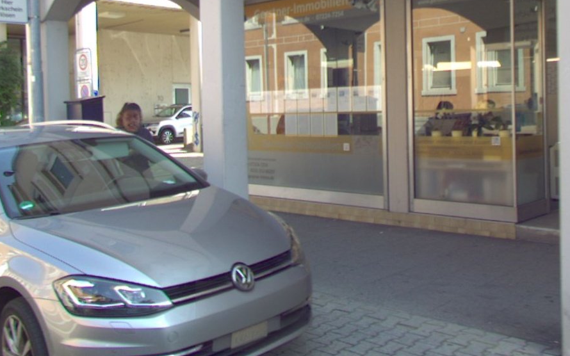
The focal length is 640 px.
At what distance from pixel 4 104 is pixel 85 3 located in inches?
614

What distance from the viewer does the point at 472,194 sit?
295 inches

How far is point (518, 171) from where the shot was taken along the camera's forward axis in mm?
6942

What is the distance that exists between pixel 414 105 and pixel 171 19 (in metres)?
15.9

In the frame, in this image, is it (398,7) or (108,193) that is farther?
(398,7)

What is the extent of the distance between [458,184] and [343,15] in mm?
2674

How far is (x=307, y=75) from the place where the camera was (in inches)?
420

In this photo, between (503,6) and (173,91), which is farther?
(173,91)

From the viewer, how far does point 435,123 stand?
7842mm

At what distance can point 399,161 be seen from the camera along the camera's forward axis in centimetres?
795

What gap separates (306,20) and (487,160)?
3.23 metres

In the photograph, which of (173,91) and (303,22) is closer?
(303,22)

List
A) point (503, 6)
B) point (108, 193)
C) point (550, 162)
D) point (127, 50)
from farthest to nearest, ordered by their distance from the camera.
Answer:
point (127, 50) → point (503, 6) → point (550, 162) → point (108, 193)

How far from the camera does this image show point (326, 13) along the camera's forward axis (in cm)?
859

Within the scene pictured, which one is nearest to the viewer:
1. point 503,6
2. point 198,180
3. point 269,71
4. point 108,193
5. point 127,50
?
point 198,180

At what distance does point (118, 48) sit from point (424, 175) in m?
19.7

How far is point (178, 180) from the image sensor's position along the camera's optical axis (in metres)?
4.80

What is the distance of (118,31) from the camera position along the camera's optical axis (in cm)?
2447

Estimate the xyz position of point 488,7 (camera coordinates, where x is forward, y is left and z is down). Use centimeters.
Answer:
(863, -284, -230)

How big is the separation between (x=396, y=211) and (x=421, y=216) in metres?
0.38

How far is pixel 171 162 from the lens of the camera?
4.80m

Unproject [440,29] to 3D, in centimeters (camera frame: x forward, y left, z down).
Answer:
(944, -235, -219)

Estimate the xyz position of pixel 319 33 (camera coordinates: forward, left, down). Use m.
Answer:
(11.98, -0.66, -2.67)
